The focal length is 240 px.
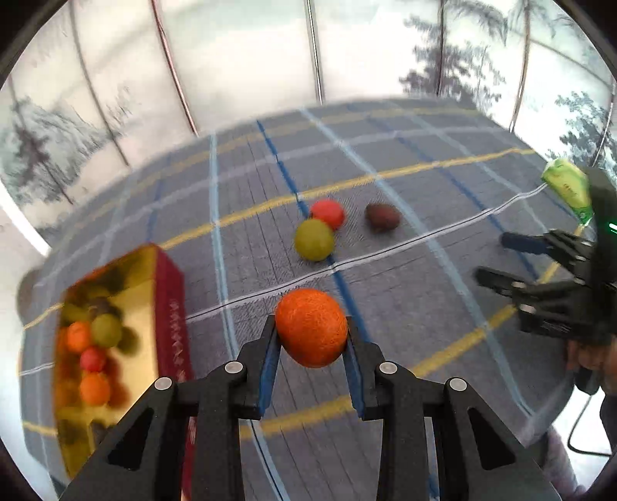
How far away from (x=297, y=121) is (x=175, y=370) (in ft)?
1.523

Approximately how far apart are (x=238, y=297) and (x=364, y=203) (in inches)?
6.64

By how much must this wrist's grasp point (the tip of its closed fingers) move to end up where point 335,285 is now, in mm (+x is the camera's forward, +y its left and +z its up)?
(72, -23, 14)

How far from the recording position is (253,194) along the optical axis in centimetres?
29.0

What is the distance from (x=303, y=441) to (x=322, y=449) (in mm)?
16

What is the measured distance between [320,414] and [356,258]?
13.9cm

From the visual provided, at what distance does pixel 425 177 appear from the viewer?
0.279 metres

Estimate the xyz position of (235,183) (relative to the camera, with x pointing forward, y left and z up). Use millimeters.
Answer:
(312, 105, 110)

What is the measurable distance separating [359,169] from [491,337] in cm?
25.6

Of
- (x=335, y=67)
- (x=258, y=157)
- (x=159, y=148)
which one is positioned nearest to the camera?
(x=258, y=157)

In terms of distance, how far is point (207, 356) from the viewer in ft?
0.573

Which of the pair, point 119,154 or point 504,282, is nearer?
point 504,282

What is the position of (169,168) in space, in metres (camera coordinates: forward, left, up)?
(0.384, 0.277, 0.182)

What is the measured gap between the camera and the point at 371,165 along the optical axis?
0.989 ft

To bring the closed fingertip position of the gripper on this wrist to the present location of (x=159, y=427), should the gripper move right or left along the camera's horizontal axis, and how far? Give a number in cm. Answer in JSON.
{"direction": "left", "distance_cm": 4.1}

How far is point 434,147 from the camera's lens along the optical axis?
32.7cm

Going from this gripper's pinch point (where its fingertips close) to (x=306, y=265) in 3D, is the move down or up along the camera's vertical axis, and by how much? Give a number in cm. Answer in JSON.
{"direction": "up", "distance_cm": 3.1}

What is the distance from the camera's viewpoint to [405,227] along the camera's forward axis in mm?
232

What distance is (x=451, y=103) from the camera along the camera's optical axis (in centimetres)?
49.8

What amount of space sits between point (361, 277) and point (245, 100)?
0.815 m

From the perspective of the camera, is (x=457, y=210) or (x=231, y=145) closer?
(x=457, y=210)

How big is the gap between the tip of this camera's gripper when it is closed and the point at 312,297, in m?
0.033

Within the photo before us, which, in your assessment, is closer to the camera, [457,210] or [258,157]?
[457,210]

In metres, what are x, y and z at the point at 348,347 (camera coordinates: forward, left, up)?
(0.093, -0.016, -0.036)

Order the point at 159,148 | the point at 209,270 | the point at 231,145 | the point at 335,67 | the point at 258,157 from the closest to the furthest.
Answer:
the point at 209,270 < the point at 258,157 < the point at 231,145 < the point at 335,67 < the point at 159,148

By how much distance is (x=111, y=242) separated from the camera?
0.284 m

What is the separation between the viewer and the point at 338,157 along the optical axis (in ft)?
1.051
